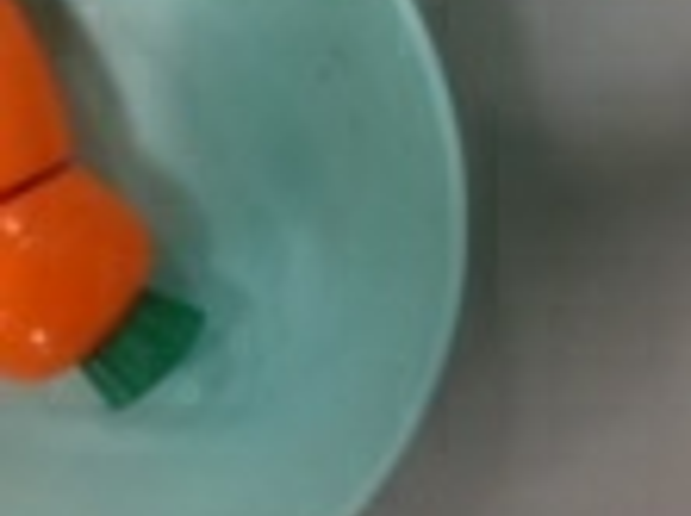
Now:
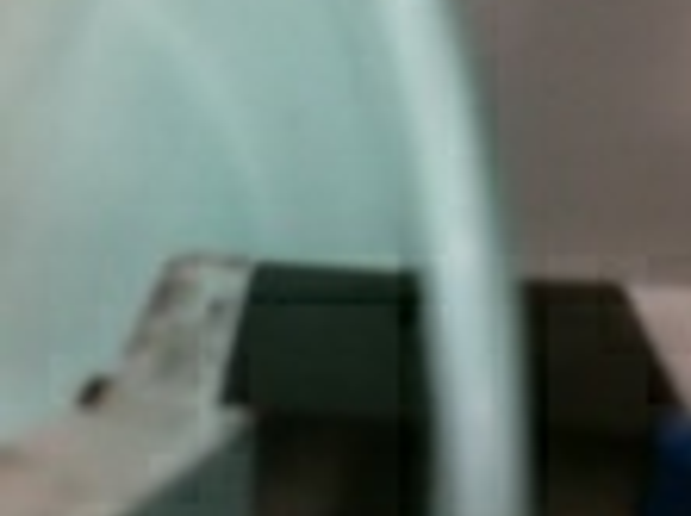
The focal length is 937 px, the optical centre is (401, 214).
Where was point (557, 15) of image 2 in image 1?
[284, 215]
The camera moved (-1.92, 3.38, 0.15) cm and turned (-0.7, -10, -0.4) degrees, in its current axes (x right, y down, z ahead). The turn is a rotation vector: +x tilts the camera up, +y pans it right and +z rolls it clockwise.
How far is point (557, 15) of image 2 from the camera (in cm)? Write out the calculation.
Match in image 1: (284, 215)
Lens distortion: small
Without the rotation = (284, 215) rotated by (0.7, 10, 0.4) degrees = (448, 203)
Disparity in y = 203 - 15 = 188 px
Pixels from centre = 203 - 214 = -11 px
Depth = (focal length * move down - pixels from centre * move ahead) / disparity = (937 * 3.38 - (-11) * 0.15) / 188 = (3167.06 - (-1.65)) / 188 = 3168.71 / 188 = 16.9 cm
